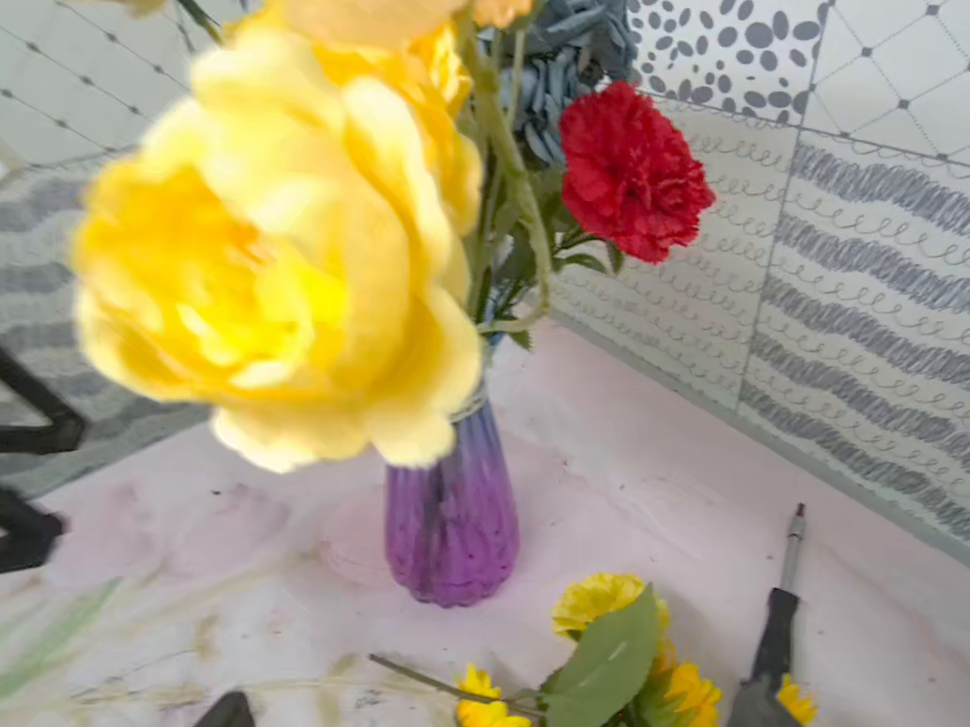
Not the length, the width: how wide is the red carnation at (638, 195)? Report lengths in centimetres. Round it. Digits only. 7
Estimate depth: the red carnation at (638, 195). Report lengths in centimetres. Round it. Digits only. 25
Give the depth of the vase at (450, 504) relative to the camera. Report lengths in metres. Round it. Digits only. 0.42
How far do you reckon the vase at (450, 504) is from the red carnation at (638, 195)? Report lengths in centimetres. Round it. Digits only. 24
